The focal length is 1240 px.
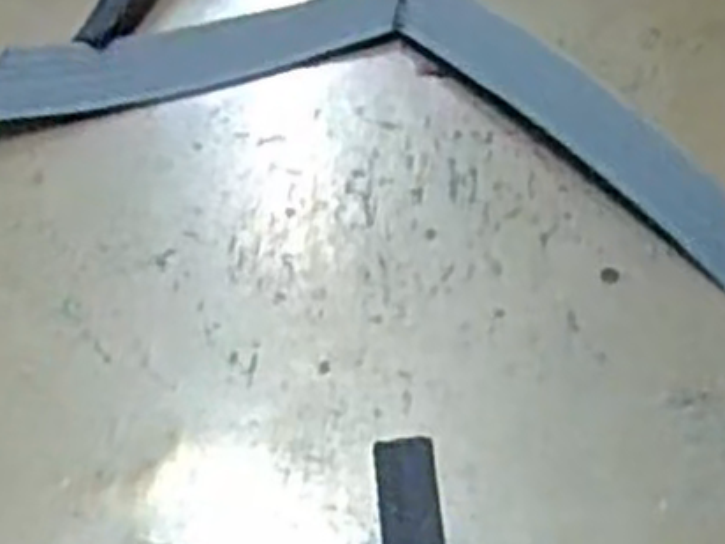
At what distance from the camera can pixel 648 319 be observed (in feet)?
1.144

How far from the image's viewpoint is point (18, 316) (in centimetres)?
35.2

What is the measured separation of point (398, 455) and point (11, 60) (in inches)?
6.71

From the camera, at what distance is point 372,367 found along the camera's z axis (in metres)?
0.343

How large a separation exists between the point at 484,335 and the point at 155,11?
156mm

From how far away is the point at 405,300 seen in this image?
1.158 ft

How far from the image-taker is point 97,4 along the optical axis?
40.1 centimetres

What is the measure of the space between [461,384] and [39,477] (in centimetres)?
11.4

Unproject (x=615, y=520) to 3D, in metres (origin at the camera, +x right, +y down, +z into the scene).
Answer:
(0.065, 0.063, 0.322)

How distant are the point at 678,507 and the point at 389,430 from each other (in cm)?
7.7

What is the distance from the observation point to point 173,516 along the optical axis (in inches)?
12.73

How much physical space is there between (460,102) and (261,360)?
0.105m

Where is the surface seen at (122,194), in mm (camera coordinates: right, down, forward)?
(-72, -23, 372)

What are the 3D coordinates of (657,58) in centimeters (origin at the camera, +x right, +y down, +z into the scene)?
(9.4, -6.8, 39.2)

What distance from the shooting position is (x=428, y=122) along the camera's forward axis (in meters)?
0.383

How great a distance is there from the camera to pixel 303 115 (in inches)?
15.20

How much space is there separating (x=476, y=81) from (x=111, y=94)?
0.114 metres

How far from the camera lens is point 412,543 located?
0.318 meters
